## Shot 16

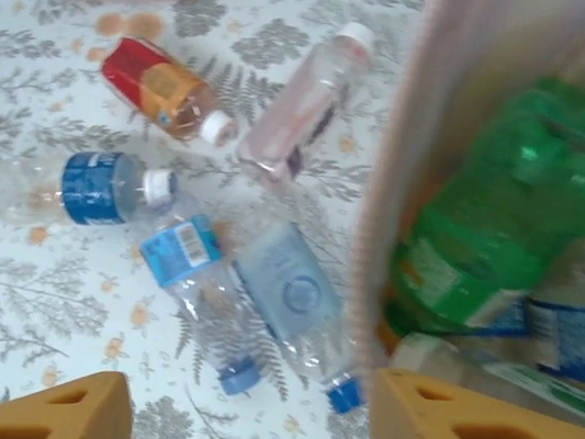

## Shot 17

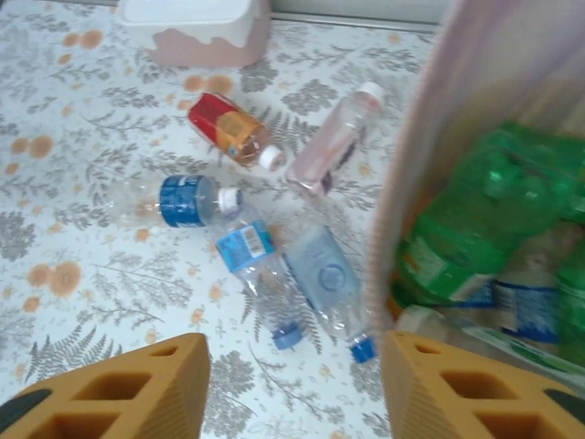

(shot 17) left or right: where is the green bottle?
Right

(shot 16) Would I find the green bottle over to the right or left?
Right

